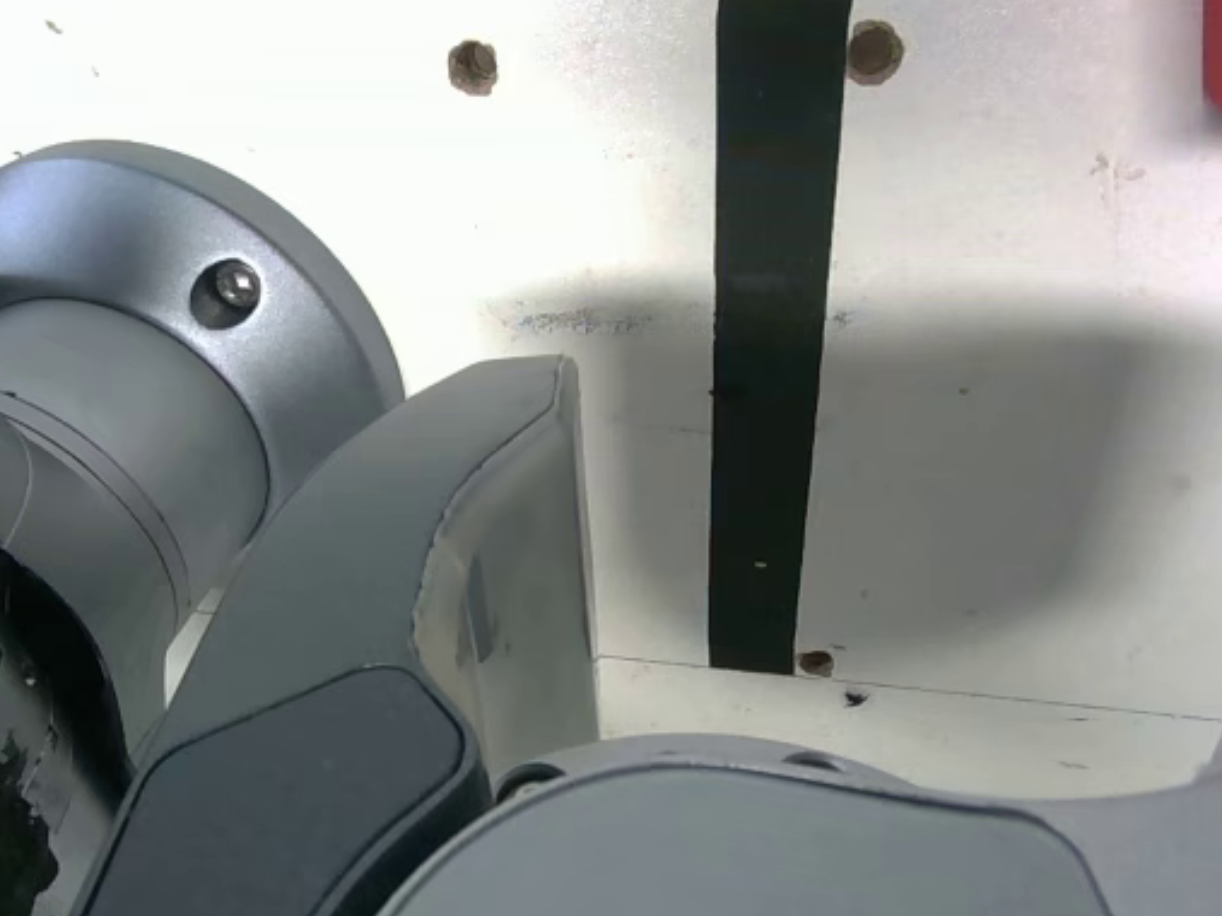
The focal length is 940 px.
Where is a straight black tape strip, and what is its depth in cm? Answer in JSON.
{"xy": [779, 34], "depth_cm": 14.5}
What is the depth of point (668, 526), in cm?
20.6
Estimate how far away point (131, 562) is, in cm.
14.7
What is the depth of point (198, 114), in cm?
17.1
